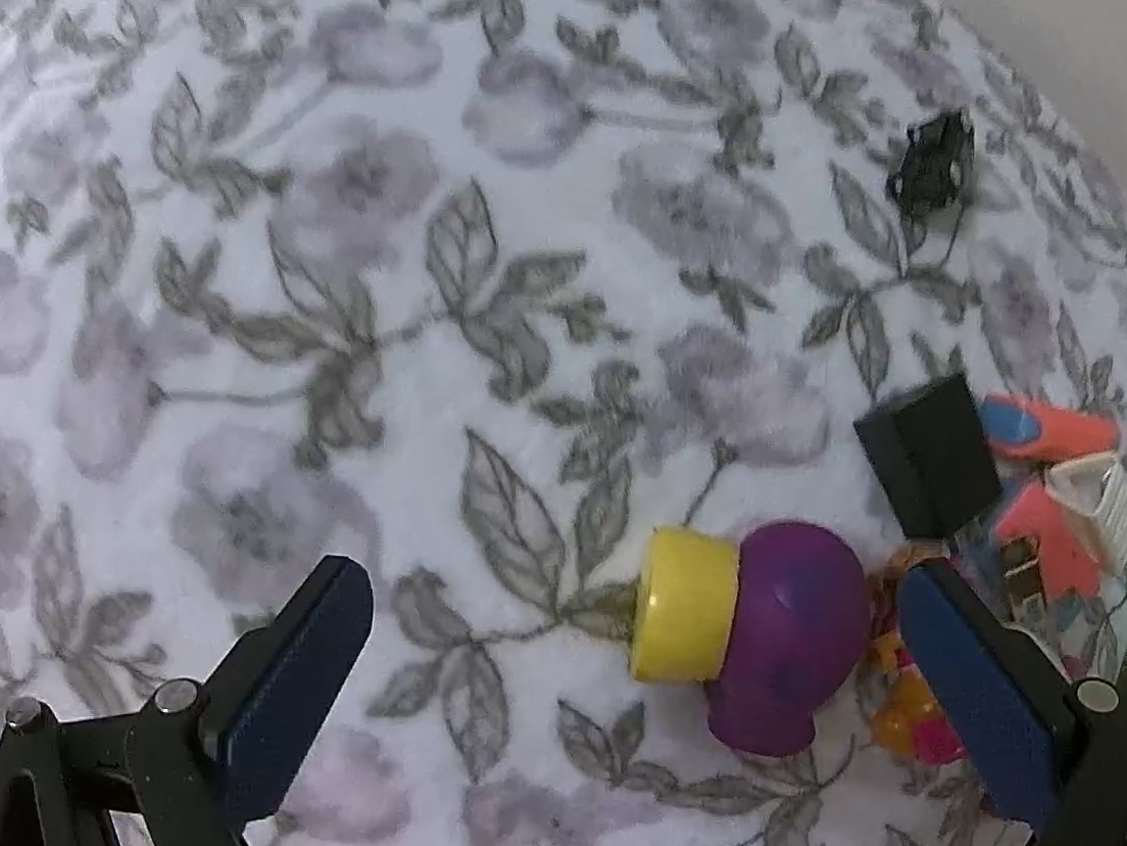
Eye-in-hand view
What gripper opening do I need for the yellow cap, in centimeters?
Answer: 2.5 centimeters
depth from camera for the yellow cap
(in centimeters)
Answer: 14.9 centimeters
